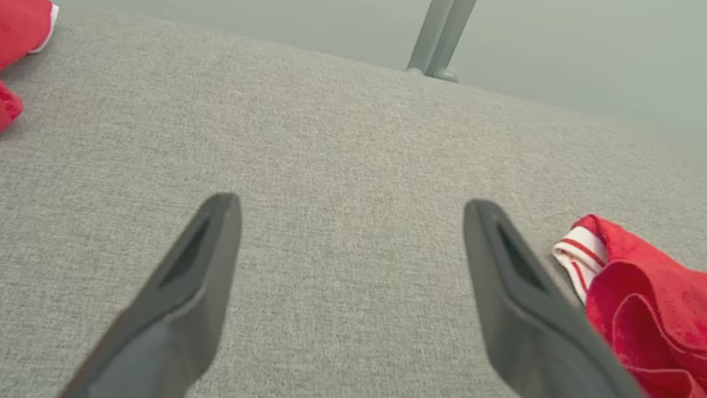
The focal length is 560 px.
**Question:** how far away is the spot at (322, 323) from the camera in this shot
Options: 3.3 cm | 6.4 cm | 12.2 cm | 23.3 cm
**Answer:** 23.3 cm

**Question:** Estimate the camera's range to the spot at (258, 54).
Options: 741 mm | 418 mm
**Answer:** 418 mm

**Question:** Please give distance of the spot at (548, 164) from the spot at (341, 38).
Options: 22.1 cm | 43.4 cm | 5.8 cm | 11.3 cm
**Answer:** 43.4 cm

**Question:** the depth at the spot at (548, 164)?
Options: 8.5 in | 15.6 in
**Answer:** 15.6 in

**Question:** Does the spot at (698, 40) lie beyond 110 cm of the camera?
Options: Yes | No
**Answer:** No

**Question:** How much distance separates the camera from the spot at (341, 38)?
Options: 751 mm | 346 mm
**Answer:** 751 mm

